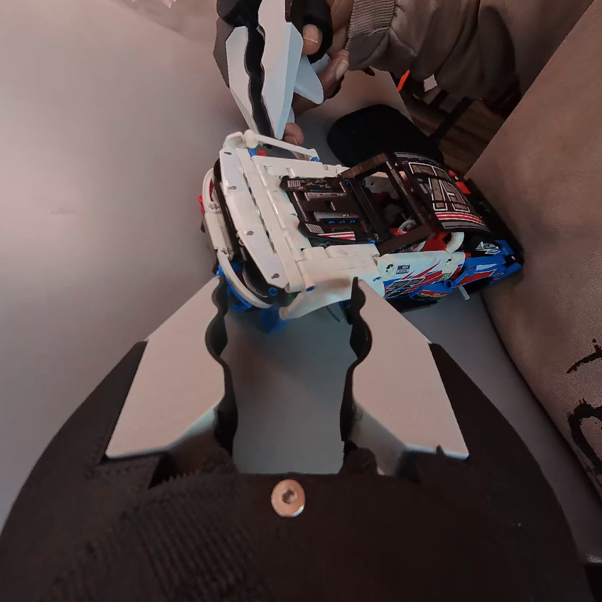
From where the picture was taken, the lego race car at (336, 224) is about 16.7 centimeters away.
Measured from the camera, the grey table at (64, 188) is 16.0 centimeters away.
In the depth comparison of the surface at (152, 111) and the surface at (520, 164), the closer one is the surface at (152, 111).
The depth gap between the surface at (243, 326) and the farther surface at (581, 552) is 2.7 centimeters.
